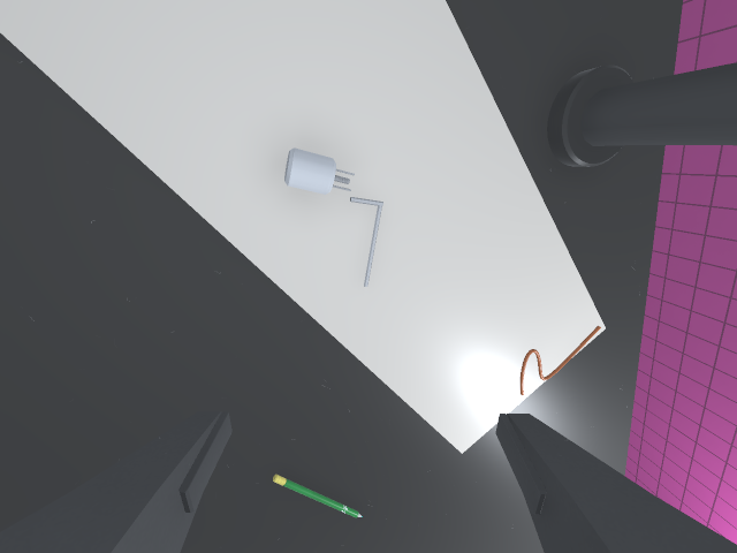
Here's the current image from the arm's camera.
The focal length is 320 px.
> Estimate the camera's range to the charger located at x=312, y=172. A rough figure will do.
242 mm
> Estimate the camera's range to the hex key located at x=374, y=232. A rough figure will do.
307 mm
> Estimate the camera's range to the pen located at x=316, y=495. A rough figure will do.
397 mm
